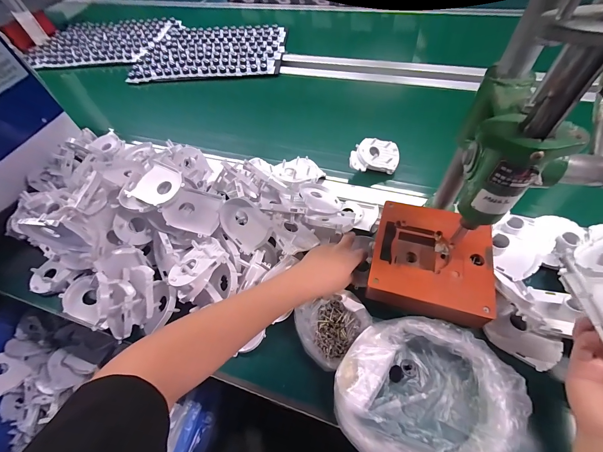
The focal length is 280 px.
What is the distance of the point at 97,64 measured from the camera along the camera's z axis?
2.908 feet

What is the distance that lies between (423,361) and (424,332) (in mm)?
47

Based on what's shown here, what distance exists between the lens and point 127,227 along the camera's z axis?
0.43m

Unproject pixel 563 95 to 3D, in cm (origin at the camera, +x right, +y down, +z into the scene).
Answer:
(17.6, -8.8, 18.6)

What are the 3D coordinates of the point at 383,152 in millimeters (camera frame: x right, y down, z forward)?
(164, -147, 553)

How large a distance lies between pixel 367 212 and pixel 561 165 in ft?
0.93

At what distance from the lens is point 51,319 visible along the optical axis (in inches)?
24.50

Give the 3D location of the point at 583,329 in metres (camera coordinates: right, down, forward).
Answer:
(0.298, 0.110, 0.293)

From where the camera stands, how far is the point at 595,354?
0.955 ft

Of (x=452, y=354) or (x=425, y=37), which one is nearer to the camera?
(x=452, y=354)

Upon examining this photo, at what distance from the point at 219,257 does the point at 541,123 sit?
35.8 centimetres

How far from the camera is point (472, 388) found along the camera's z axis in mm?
337

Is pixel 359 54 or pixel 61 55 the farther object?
pixel 359 54

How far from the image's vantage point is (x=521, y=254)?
1.352 feet

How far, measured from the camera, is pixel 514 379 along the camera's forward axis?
320mm

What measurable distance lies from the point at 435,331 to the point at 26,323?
0.82 metres

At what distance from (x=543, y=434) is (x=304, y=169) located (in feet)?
1.64

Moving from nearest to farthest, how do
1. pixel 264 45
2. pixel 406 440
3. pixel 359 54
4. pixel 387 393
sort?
pixel 406 440 < pixel 387 393 < pixel 264 45 < pixel 359 54

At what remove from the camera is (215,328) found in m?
0.30

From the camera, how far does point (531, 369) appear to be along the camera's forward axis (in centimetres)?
34.7

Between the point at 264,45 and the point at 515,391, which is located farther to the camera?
the point at 264,45

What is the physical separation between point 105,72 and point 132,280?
0.93 m

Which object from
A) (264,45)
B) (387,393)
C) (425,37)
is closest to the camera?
(387,393)
